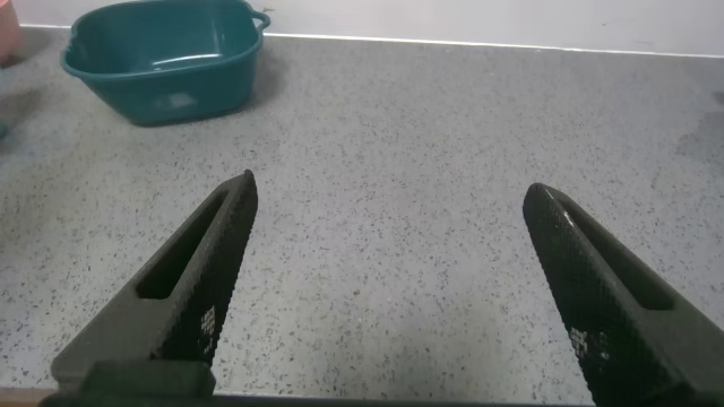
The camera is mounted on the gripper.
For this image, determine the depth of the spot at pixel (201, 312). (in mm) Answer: I'd estimate 82 mm.
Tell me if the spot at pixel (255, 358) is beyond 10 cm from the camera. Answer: yes
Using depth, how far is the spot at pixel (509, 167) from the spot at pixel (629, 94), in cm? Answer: It's about 26.8 cm.
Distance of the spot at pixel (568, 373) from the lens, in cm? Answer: The depth is 24.8 cm.
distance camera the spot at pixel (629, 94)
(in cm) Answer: The spot at pixel (629, 94) sits about 50.7 cm away.
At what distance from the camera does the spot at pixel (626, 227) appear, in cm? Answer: Its depth is about 34.1 cm.
